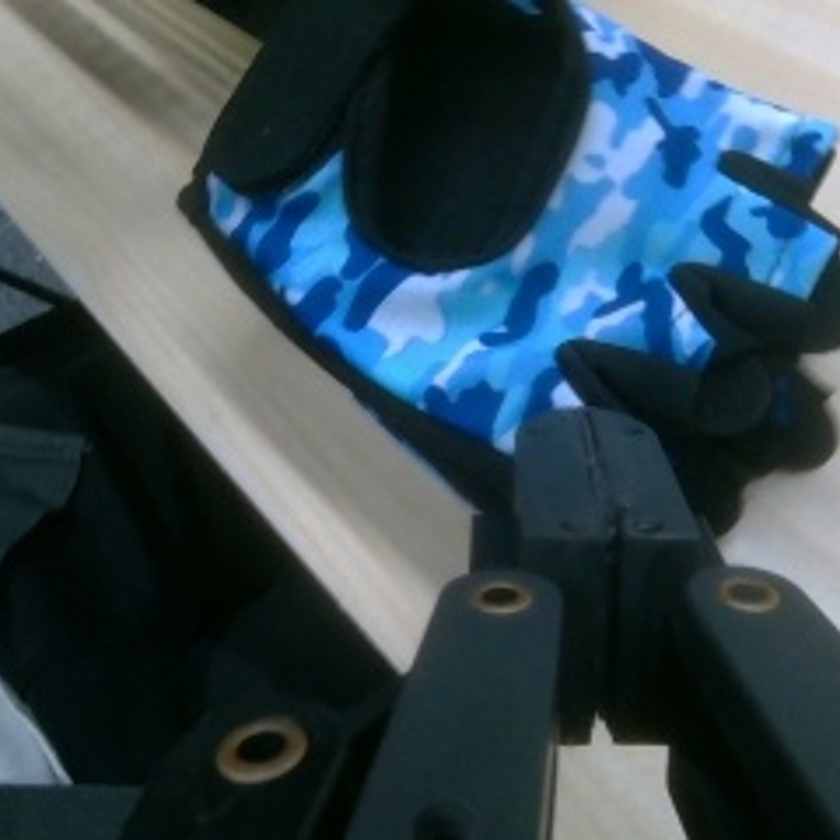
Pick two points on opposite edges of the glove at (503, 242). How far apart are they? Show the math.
True size ≈ 13.0 cm
Edges: (227, 110), (823, 395)
Size in pixels = √((823 - 227)² + (395 - 110)²) = 661 px
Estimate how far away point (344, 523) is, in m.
0.163
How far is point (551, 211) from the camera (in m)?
0.133
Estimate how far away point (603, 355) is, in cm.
11.5
